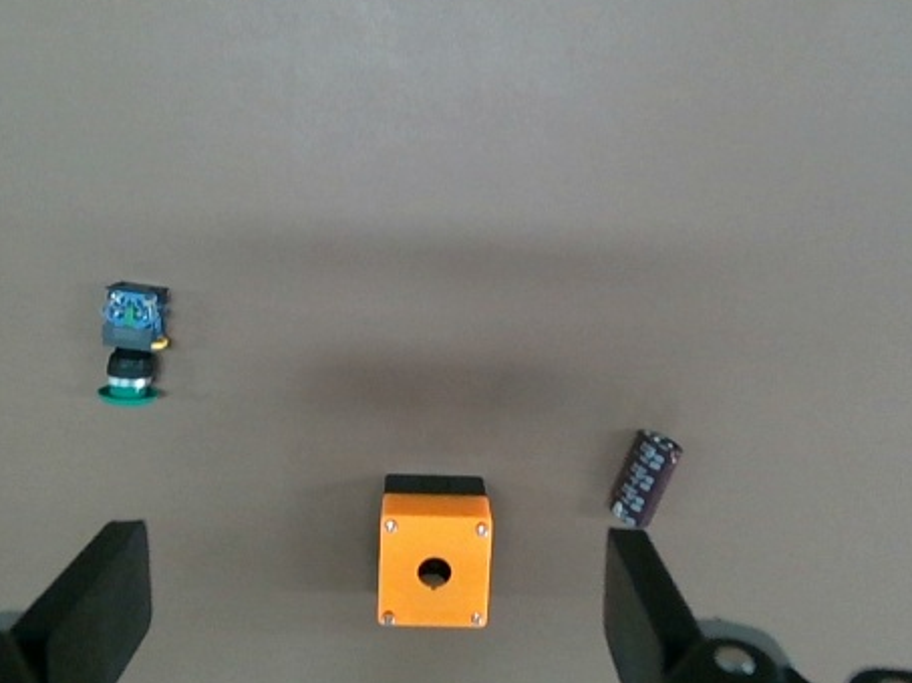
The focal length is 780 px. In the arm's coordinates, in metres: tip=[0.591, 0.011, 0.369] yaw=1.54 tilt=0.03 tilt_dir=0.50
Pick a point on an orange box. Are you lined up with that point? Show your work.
Orange box: pixel (435, 555)
Spot straight below the gripper: (407, 275)
Offset right in the picture ≈ 0.016 m
Offset up in the picture ≈ -0.174 m
Picture right, in the arm's axes = (cos(yaw), sin(yaw)) = (cos(1.54), sin(1.54)) = (0.031, 1.000)
Picture up, in the arm's axes = (-sin(yaw), cos(yaw)) = (-1.000, 0.031)
Move = offset right × picture right + offset up × picture up = 0.016 × (0.031, 1.000) + (-0.174) × (-1.000, 0.031) = (0.174, 0.011) m
Target = tip + move = (0.591, 0.011) + (0.174, 0.011) = (0.765, 0.022) m
Length of the move = √(0.174² + 0.011²) = 0.174 m
Lined up (within 0.02 m)? 0.174 ≥ 0.02, so no
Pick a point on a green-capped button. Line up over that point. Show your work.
Green-capped button: pixel (131, 347)
Spot straight below the gripper: (407, 275)
Offset right in the picture ≈ -0.181 m
Offset up in the picture ≈ -0.042 m
Picture right, in the arm's axes = (cos(yaw), sin(yaw)) = (cos(1.54), sin(1.54)) = (0.031, 1.000)
Picture up, in the arm's axes = (-sin(yaw), cos(yaw)) = (-1.000, 0.031)
Move = offset right × picture right + offset up × picture up = -0.181 × (0.031, 1.000) + (-0.042) × (-1.000, 0.031) = (0.036, -0.182) m
Target = tip + move = (0.591, 0.011) + (0.036, -0.182) = (0.627, -0.171) m
Length of the move = √(0.036² + (-0.182)²) = 0.186 m
Lined up before moving (within 0.02 m)? 0.186 ≥ 0.02, so no
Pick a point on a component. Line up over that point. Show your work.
Component: pixel (647, 480)
Spot straight below the gripper: (407, 275)
Offset right in the picture ≈ 0.162 m
Offset up in the picture ≈ -0.142 m
Picture right, in the arm's axes = (cos(yaw), sin(yaw)) = (cos(1.54), sin(1.54)) = (0.031, 1.000)
Picture up, in the arm's axes = (-sin(yaw), cos(yaw)) = (-1.000, 0.031)
Move = offset right × picture right + offset up × picture up = 0.162 × (0.031, 1.000) + (-0.142) × (-1.000, 0.031) = (0.147, 0.158) m
Target = tip + move = (0.591, 0.011) + (0.147, 0.158) = (0.738, 0.169) m
Length of the move = √(0.147² + 0.158²) = 0.216 m
Lined up before moving (within 0.02 m)? 0.216 ≥ 0.02, so no
